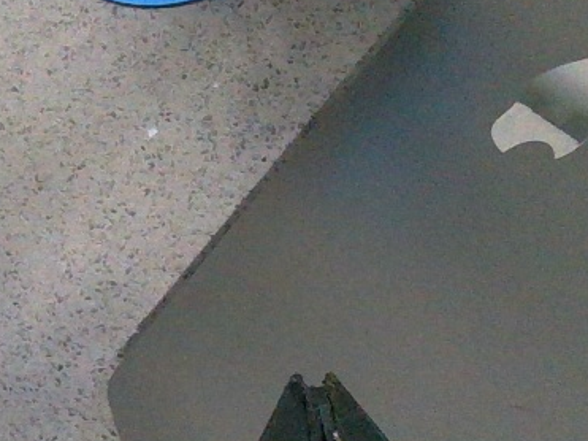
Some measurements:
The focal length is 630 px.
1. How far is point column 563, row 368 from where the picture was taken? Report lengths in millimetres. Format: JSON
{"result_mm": 205}
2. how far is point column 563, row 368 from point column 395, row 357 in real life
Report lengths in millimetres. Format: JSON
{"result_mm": 53}
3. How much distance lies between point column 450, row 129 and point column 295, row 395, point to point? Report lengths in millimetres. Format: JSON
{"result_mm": 168}
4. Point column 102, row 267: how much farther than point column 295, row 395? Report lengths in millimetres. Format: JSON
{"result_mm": 159}
